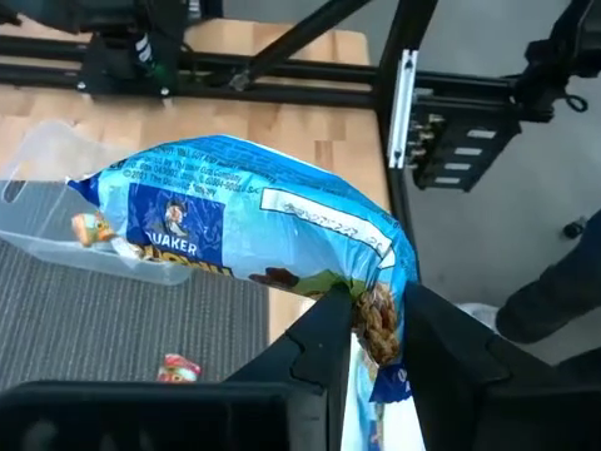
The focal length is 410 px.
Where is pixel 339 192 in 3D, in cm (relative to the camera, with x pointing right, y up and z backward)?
(1.1, 0.9, -10.9)

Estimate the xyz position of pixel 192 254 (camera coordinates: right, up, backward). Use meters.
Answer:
(-0.030, -0.008, -0.114)

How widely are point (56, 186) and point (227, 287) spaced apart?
245 millimetres

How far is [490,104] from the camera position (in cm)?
62.2

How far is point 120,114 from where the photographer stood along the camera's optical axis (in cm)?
56.3

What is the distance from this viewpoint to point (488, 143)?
26.20 inches

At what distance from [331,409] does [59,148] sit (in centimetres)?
57.5

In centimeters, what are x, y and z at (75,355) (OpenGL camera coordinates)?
(-22.4, -13.0, -41.4)

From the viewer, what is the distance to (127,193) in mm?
112

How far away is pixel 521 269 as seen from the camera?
1439mm

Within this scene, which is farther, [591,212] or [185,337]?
[591,212]

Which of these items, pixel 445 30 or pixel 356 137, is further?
pixel 445 30

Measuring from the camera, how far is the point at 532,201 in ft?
5.233

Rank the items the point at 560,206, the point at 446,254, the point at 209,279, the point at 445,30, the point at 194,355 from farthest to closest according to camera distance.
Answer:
the point at 445,30 → the point at 560,206 → the point at 446,254 → the point at 209,279 → the point at 194,355

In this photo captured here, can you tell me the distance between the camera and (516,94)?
63.0cm

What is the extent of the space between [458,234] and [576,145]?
0.836m

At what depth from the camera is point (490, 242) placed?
4.863ft

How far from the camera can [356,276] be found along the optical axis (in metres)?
0.100

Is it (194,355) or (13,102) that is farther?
(13,102)

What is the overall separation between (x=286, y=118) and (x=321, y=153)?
7.7 centimetres

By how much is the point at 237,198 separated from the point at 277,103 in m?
0.525

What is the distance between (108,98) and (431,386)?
614mm

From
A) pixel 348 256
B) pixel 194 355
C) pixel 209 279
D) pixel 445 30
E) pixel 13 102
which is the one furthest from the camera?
pixel 445 30
